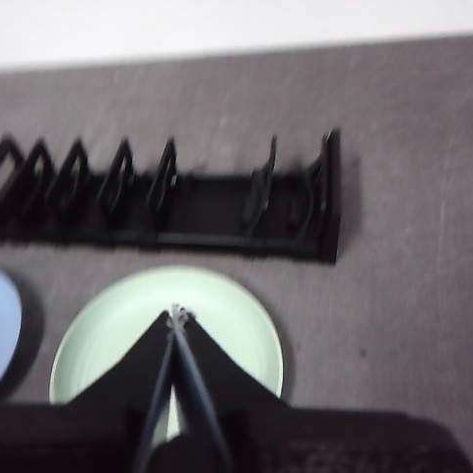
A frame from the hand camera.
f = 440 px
Which direction and how far sideways to align the fingertips with the black rack located at 264,212? Report lengths in centimetres. A rough figure will do.
Answer: Right by 9 cm.
Quick one: fingertip distance to the green plate located at 113,320? Report lengths in centimetres. A rough figure will do.
Answer: Roughly 33 cm.
What forward distance along the approach axis separates the fingertips from the black rack located at 264,212? Report lengths in centimetres. A rough figure will do.
Answer: Roughly 33 cm.
